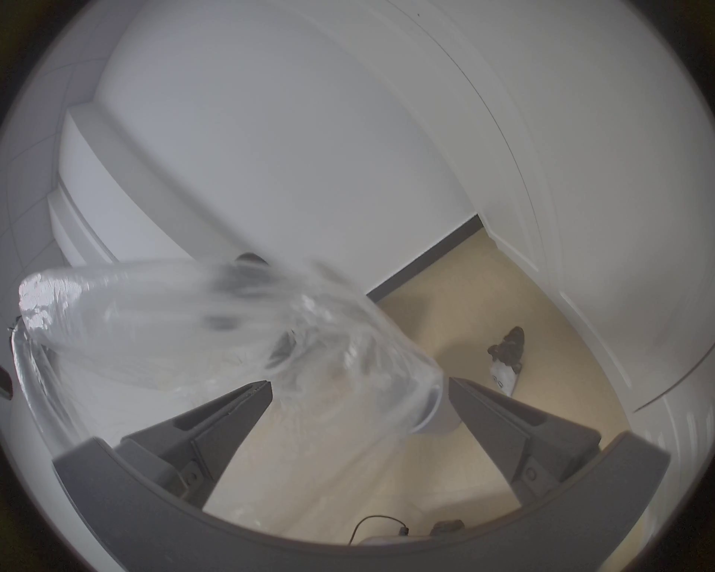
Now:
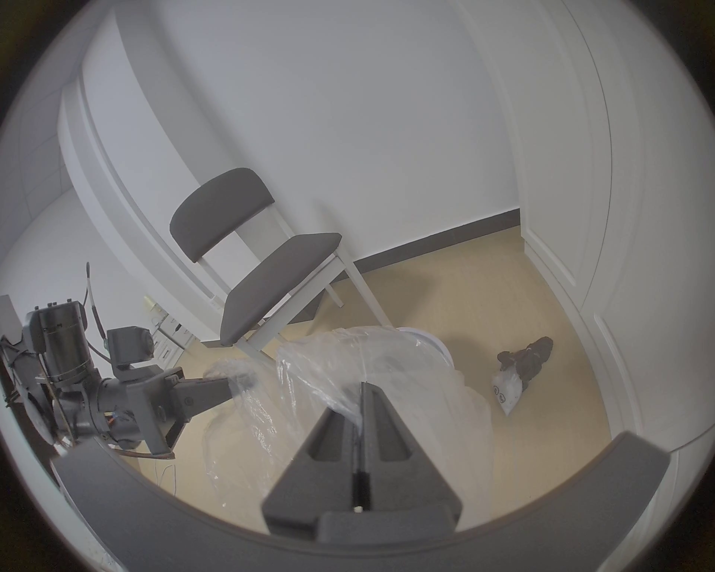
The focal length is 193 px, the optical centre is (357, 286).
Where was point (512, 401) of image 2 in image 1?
[509, 384]
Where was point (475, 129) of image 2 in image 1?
[421, 159]
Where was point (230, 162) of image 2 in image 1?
[231, 247]
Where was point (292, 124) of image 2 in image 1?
[272, 204]
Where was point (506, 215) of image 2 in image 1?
[470, 222]
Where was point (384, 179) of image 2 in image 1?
[360, 227]
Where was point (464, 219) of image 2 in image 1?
[438, 236]
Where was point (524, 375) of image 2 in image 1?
[508, 362]
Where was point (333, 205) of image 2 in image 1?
[326, 260]
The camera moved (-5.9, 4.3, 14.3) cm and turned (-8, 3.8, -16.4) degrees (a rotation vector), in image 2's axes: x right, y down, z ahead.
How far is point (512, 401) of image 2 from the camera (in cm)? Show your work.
In image 1: (509, 384)
Lens distortion: too large to triangulate
Depth by eye ≈ 33.2 cm
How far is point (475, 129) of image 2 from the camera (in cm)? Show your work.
In image 1: (421, 159)
Lens distortion: too large to triangulate
Depth by eye ≈ 54.6 cm
